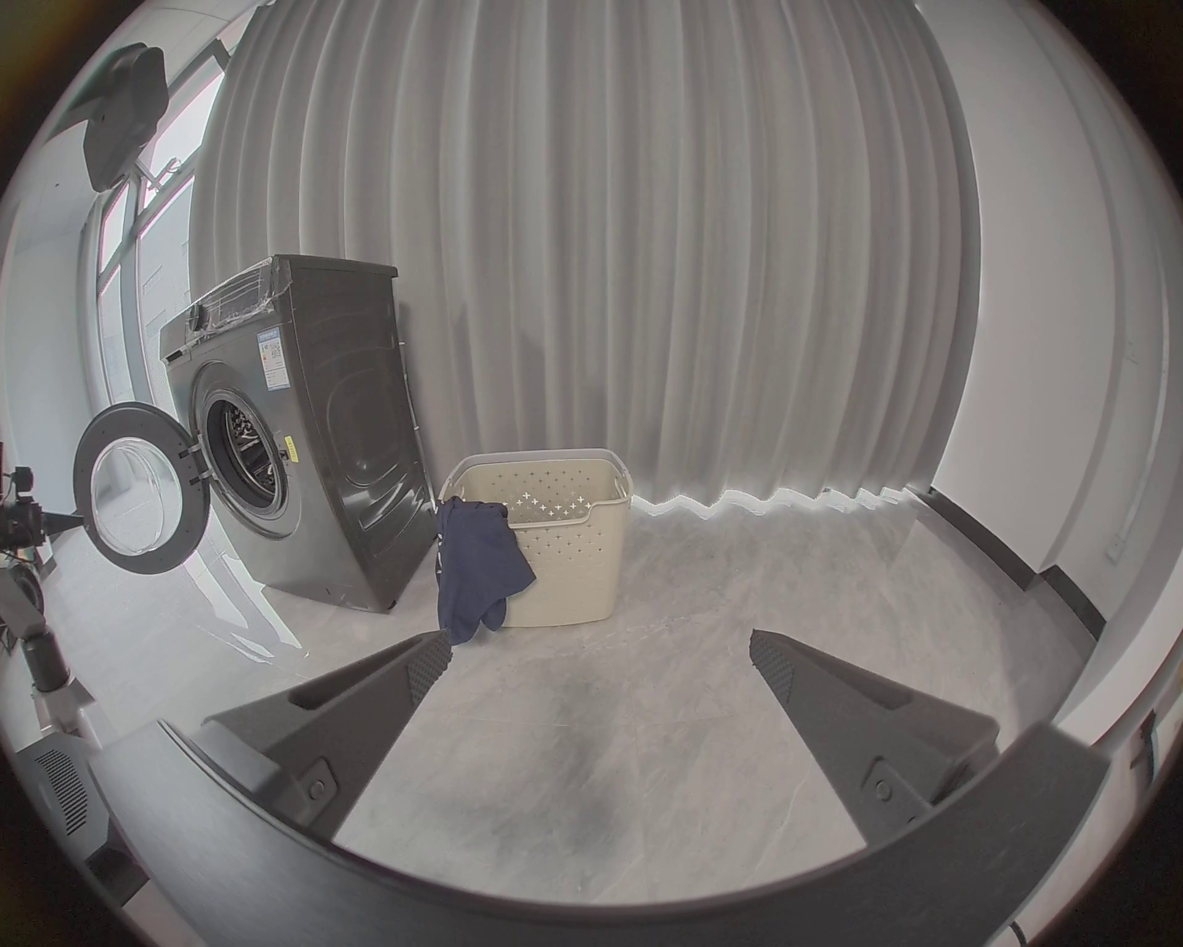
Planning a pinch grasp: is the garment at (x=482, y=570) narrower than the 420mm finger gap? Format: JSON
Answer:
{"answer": true}
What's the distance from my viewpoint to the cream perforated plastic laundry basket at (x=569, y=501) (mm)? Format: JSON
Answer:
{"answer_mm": 838}
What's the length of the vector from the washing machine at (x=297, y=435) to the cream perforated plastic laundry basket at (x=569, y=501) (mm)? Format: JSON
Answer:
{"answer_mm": 634}
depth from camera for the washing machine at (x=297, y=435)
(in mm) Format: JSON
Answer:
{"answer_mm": 470}
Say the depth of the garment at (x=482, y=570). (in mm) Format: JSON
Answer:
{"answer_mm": 539}
